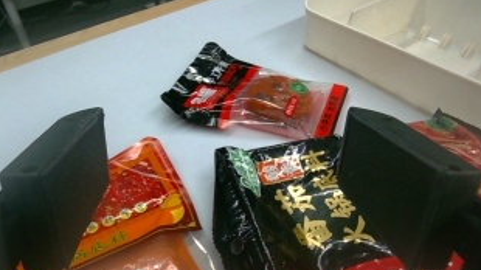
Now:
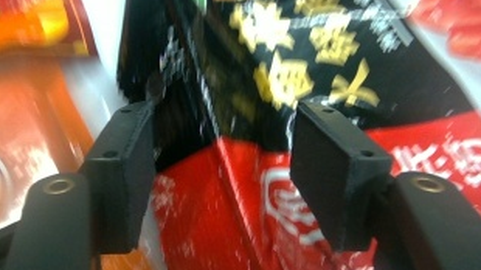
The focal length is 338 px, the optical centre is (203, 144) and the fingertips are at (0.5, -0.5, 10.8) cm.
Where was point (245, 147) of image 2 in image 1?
out of view
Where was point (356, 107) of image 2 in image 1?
[361, 246]
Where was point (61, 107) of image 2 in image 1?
[185, 259]
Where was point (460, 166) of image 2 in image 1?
out of view
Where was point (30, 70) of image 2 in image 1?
[167, 239]
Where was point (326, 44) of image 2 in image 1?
[336, 205]
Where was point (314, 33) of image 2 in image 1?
[327, 199]
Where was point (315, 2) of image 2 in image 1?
[325, 180]
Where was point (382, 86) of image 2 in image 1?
[374, 229]
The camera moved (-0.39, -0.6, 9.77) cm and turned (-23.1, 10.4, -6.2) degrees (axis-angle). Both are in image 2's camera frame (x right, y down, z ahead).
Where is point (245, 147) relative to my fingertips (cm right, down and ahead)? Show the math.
In image 1: out of view, so can't triangulate
Depth ≈ 10.1 cm
Right of the camera = (x - centre x) * depth / focal length = (245 - 203) * 10.1 / 338 = 1.3 cm
Down from the camera = (y - centre y) * depth / focal length = (147 - 144) * 10.1 / 338 = 0.1 cm
From the fingertips = (right, down, depth) - fingertips = (1.3, 0.1, 10.1) - (0.5, -0.5, 10.8) = (0.8, 0.6, -0.7) cm
Between the fingers? yes
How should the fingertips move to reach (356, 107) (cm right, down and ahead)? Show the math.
In image 1: (361, 246)
Lens distortion: small
Without the rotation = (361, 246) rotated by (23.1, -10.4, 6.2) degrees = (282, 116)
Disparity in x = 282 - 356 = -74 px
Pixels from centre = 282 - 203 = 79 px
Depth = (focal length * move right - pixels from centre * move ahead) / disparity = (338 * (-0.39) - 79 * 9.77) / (-74) = (-131.82 - 771.83) / (-74) = -903.65 / (-74) = 12.2 cm
Right of the camera = (x - centre x) * depth / focal length = (356 - 203) * 12.2 / 338 = 5.5 cm
Down from the camera = (y - centre y) * depth / focal length = (107 - 144) * 12.2 / 338 = -1.3 cm
From the fingertips = (right, down, depth) - fingertips = (5.5, -1.3, 12.2) - (0.5, -0.5, 10.8) = (5.0, -0.8, 1.4) cm
Between the fingers? no
